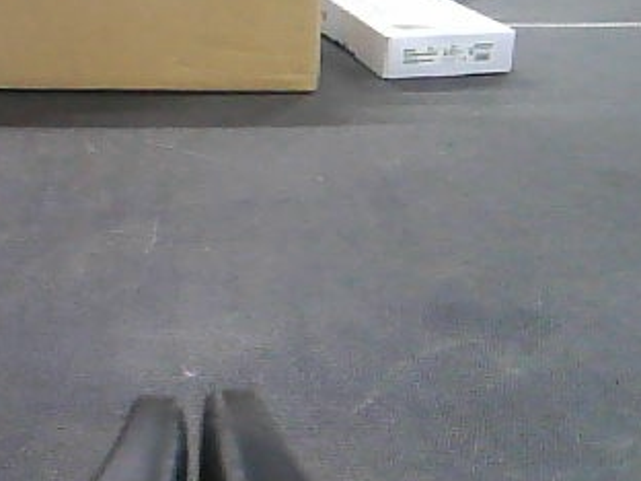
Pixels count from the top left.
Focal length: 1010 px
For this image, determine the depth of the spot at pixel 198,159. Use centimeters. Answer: Close to 80 centimeters.
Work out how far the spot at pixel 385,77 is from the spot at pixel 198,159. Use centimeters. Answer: It's about 32 centimeters.
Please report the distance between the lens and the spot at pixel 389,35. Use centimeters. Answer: 106 centimeters or so.
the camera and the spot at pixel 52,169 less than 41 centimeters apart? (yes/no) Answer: No.
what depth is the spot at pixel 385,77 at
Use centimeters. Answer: Depth: 106 centimeters.
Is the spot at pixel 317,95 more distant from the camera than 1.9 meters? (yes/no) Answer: No.
